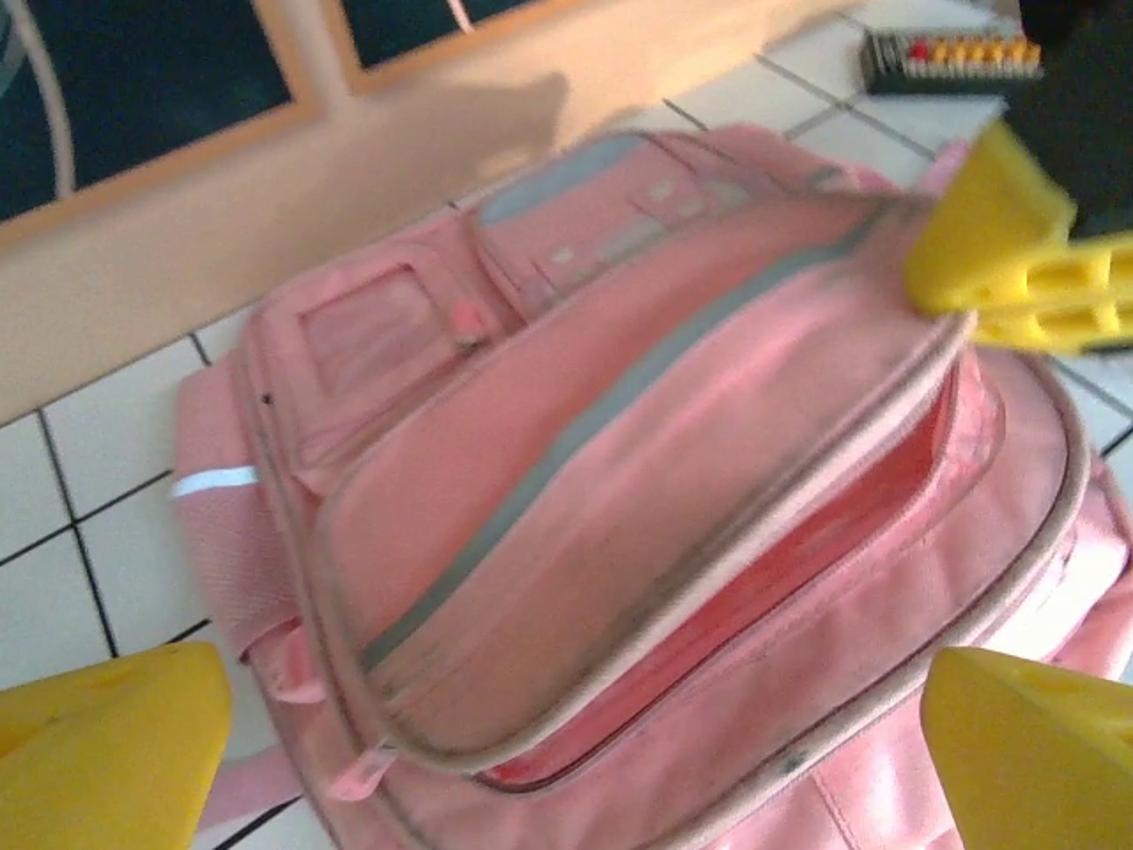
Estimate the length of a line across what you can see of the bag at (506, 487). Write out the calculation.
Actual span ≈ 37.9 cm
Opposite edges: (176, 487), (1112, 487)
Span in pixels = 1112 - 176 = 936 px
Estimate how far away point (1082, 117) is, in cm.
13.3
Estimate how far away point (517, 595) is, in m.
0.189
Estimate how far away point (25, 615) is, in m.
0.356
